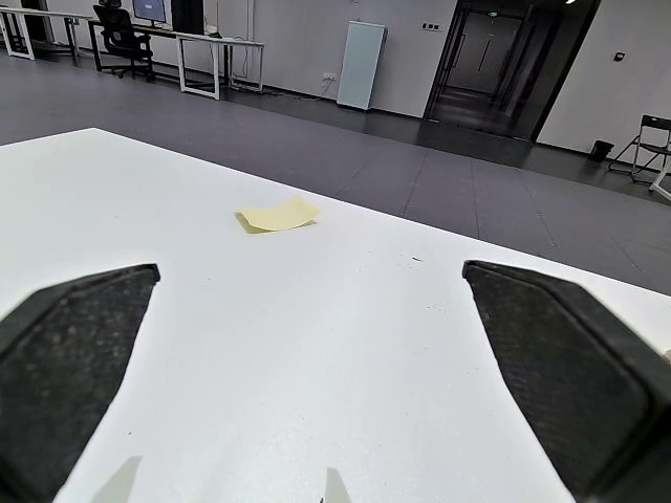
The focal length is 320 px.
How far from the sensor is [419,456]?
0.556ft

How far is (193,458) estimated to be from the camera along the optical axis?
0.15 metres

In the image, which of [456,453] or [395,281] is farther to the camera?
[395,281]

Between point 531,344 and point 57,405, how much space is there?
0.10 m

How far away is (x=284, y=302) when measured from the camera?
25.6 centimetres

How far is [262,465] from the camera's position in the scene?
0.15m

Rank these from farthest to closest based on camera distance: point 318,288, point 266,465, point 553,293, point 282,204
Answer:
point 282,204, point 318,288, point 266,465, point 553,293

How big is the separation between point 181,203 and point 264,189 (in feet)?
0.38

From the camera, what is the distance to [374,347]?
22.9 cm

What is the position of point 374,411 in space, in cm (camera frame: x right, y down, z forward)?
(2.7, 8.9, 18.7)

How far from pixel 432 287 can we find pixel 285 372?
172 millimetres

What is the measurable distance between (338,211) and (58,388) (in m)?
0.38

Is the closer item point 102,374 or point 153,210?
point 102,374

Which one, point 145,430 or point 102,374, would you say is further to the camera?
point 145,430

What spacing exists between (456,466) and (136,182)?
441mm

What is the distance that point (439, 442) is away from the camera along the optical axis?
0.18 meters

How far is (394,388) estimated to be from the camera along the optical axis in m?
0.20

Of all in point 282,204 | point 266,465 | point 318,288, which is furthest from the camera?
point 282,204

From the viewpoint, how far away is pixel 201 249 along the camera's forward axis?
0.988 ft

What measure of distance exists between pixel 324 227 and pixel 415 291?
0.456 ft

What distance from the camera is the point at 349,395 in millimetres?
193

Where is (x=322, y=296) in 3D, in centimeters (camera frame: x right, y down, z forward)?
(-0.6, 3.0, 27.0)

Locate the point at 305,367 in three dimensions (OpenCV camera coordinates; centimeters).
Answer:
(-1.5, 6.9, 20.5)
